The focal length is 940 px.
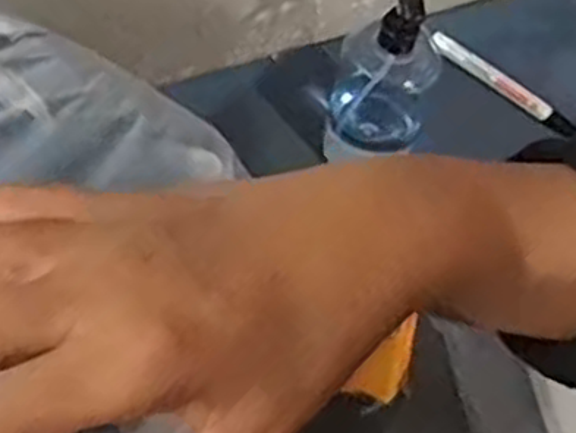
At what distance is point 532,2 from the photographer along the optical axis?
86.3 centimetres

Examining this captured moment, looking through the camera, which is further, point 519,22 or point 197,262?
point 519,22

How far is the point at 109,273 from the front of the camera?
0.232 m

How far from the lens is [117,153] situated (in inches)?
13.19

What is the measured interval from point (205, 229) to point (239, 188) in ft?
0.062

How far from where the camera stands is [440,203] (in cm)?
26.7

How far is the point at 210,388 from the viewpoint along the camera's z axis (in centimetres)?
23.0

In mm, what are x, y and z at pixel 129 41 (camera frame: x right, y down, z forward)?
(-121, -134, 717)

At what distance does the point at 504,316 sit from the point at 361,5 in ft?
1.846

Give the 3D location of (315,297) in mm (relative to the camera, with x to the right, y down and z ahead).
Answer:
(7, 20, 237)

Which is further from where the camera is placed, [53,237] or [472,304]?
[472,304]

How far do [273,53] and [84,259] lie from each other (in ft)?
1.948

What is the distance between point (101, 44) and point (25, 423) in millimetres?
521

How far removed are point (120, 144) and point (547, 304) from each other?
0.157 m

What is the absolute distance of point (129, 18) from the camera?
2.294ft

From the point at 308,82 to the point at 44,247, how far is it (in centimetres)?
57.8

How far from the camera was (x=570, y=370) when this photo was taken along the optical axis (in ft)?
1.080

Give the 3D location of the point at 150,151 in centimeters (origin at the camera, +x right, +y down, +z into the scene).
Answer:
(-5.0, -2.3, 33.9)

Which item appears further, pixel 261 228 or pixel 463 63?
pixel 463 63

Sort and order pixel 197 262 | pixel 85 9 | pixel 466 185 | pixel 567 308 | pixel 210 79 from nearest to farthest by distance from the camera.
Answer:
pixel 197 262
pixel 466 185
pixel 567 308
pixel 85 9
pixel 210 79

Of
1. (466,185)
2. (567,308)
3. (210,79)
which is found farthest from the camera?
(210,79)

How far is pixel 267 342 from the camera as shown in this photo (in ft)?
0.759

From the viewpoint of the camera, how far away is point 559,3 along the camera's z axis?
0.868m
